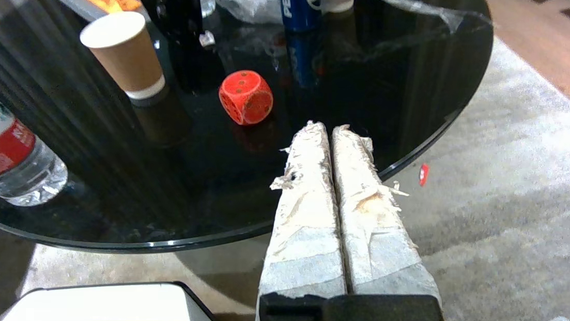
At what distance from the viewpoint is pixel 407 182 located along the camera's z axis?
832 mm

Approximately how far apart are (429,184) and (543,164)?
303 millimetres

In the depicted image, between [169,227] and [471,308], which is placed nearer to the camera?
[169,227]

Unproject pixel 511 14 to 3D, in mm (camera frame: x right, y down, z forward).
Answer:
(880, -567, 1233)

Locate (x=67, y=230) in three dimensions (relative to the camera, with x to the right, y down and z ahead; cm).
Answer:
(-23.0, 7.4, 36.0)

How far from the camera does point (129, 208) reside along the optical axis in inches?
14.49

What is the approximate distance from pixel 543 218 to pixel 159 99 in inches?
33.02

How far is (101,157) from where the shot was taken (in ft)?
1.392

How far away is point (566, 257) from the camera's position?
0.671 m

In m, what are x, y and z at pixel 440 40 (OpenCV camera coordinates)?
(0.234, -0.181, 0.486)

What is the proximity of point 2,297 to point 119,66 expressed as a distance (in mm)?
714

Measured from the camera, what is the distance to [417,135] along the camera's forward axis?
384mm

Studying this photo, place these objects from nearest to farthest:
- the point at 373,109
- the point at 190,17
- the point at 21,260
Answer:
the point at 373,109 < the point at 190,17 < the point at 21,260

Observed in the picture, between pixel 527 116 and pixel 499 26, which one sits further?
pixel 499 26

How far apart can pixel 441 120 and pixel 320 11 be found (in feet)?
0.894

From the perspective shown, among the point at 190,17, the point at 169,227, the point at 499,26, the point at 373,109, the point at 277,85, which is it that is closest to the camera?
the point at 169,227

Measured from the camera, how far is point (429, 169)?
33.44 inches

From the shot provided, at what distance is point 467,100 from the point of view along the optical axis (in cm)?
40.7

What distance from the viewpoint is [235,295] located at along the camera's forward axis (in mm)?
721

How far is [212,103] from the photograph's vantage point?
46.1 cm

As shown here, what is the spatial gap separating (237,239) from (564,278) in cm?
70.9

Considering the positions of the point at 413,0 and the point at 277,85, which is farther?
the point at 413,0

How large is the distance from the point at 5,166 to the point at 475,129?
0.999m
